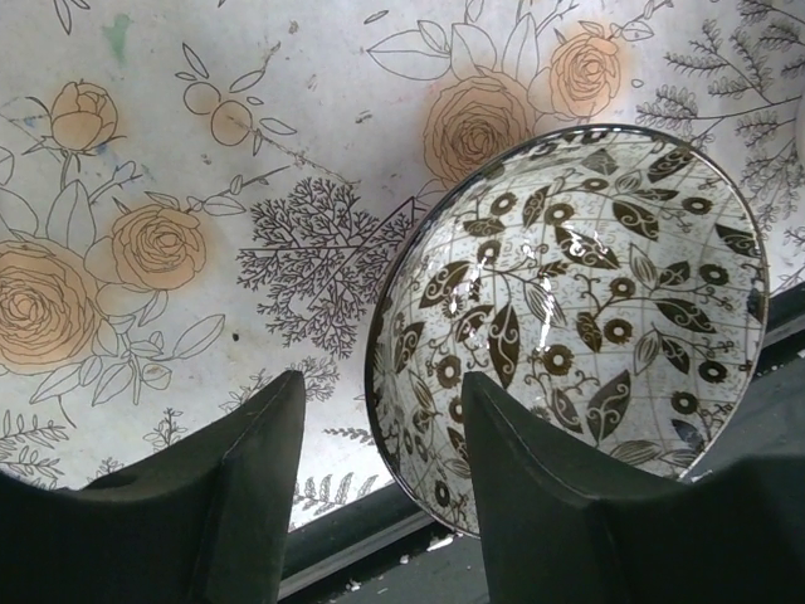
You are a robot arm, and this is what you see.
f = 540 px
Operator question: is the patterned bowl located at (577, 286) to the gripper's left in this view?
Nope.
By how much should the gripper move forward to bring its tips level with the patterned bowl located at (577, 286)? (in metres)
0.044 metres.
